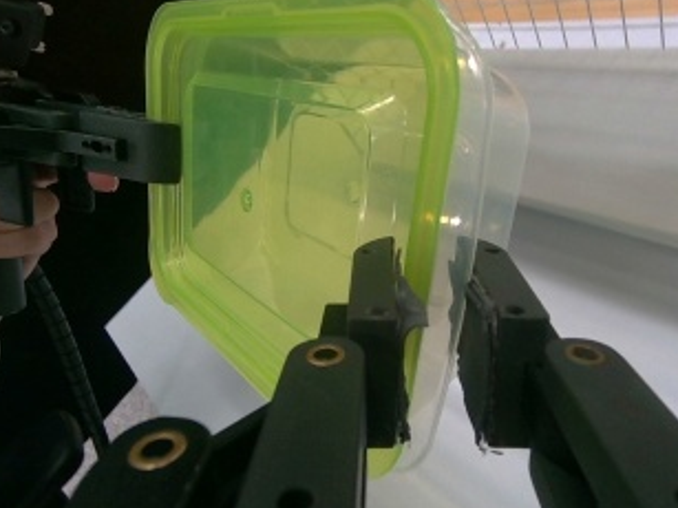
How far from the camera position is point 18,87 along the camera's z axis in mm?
233

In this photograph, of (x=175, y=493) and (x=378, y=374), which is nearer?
(x=175, y=493)

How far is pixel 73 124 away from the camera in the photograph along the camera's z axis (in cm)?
19.9

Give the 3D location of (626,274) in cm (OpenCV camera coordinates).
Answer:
(17.0, 1.2, 26.9)

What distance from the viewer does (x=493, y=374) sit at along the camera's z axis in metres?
0.07

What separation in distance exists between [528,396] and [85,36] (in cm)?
122.1

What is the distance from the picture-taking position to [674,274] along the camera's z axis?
0.25 m

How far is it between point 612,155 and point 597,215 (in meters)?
0.05

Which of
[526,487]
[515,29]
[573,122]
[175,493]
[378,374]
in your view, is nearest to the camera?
[175,493]

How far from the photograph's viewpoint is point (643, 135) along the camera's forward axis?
29.7 cm

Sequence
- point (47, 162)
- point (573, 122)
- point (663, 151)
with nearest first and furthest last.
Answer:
point (47, 162)
point (663, 151)
point (573, 122)

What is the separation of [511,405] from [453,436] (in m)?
0.22

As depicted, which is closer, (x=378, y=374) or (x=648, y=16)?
(x=378, y=374)

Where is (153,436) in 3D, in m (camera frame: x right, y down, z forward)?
(-0.021, 0.021, 0.057)

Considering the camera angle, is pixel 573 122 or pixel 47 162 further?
pixel 573 122

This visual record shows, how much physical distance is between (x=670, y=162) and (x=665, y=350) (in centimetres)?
11.9

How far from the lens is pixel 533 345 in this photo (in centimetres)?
6.9

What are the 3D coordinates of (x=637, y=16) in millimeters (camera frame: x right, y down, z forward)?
(235, -188, 354)

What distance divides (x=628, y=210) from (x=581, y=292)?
5.7 cm

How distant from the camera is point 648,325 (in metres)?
0.25

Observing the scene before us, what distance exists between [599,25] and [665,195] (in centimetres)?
19.2

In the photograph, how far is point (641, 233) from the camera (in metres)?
0.27

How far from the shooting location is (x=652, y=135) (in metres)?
0.29
